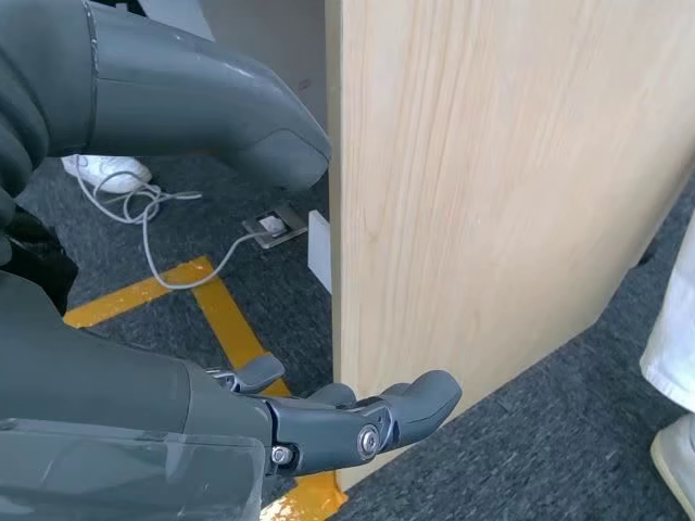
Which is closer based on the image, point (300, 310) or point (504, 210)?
point (504, 210)

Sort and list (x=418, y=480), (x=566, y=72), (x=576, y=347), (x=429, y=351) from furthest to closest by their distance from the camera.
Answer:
(x=576, y=347)
(x=418, y=480)
(x=429, y=351)
(x=566, y=72)

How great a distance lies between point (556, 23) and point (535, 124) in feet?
0.26

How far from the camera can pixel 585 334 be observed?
881mm

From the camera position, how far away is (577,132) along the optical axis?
0.42m

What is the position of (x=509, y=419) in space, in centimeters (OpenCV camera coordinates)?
(26.1, 25.7, 75.5)

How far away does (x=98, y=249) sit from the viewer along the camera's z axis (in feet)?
3.26

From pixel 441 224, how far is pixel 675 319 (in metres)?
0.43

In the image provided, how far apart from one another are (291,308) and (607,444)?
1.891 feet

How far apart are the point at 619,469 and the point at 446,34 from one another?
0.72 meters

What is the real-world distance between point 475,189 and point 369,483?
0.48 meters

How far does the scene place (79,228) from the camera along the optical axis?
3.401 ft

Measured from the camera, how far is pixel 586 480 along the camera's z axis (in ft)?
2.29

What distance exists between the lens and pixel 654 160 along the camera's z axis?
22.12 inches

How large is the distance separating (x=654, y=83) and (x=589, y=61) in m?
0.13

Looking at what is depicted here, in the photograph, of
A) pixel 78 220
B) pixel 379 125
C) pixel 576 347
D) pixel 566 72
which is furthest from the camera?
pixel 78 220

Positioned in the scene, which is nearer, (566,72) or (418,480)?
(566,72)

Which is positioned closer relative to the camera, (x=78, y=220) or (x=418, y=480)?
(x=418, y=480)

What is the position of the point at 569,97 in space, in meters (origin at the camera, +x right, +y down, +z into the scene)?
(0.179, -0.132, 0.383)

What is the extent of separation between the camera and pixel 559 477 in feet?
2.29

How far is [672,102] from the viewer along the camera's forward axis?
49.8cm

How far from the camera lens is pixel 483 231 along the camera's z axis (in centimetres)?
43.4

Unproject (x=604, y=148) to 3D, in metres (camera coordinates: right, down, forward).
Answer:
(0.256, -0.112, 0.474)
